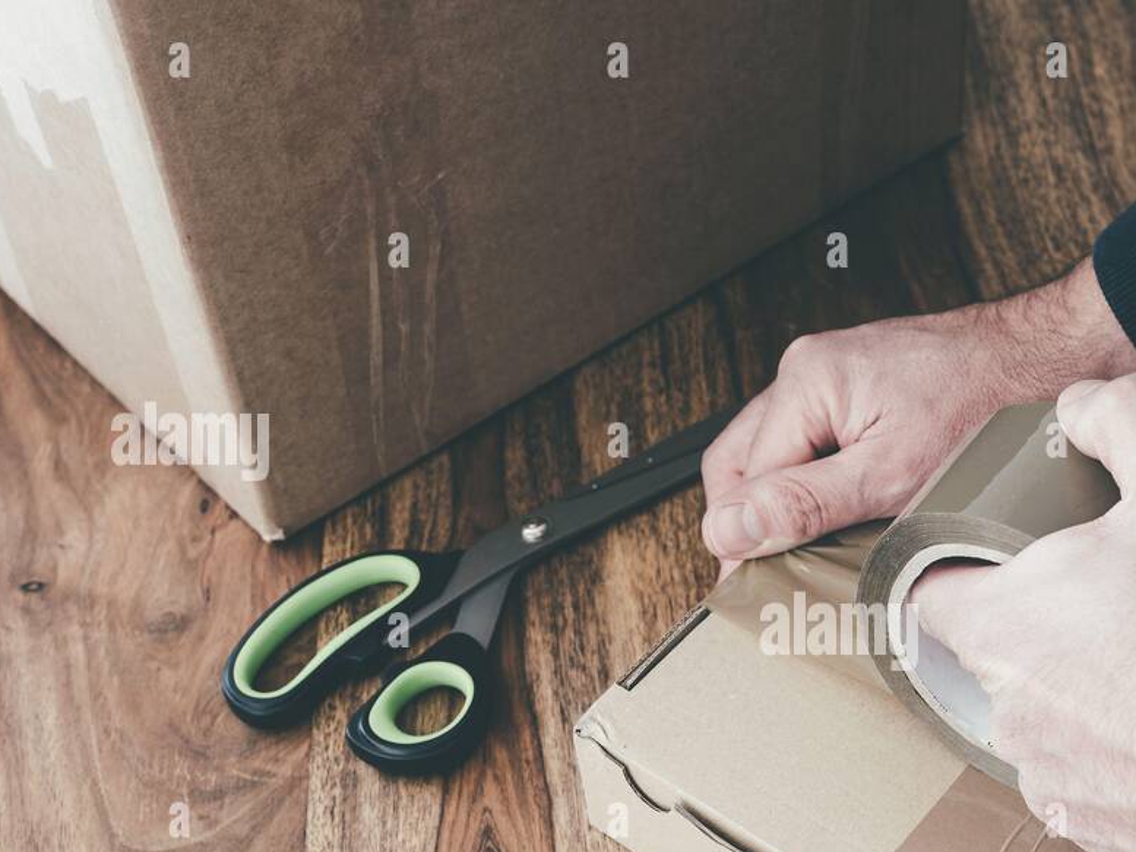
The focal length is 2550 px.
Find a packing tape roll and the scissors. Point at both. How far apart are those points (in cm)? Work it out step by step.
Packing tape roll: at (984, 532), depth ≈ 75.5 cm
Scissors: at (426, 602), depth ≈ 87.2 cm
Difference in the image plane ≈ 18.5 cm
Depth difference = 87.2 - 75.5 = 11.7 cm
Distance = sqrt(difference in the image plane^2 + depth difference^2) = sqrt(18.5^2 + 11.7^2) = 21.9 cm
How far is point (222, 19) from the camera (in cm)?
78.4
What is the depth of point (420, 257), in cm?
89.0
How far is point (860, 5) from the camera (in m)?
0.970
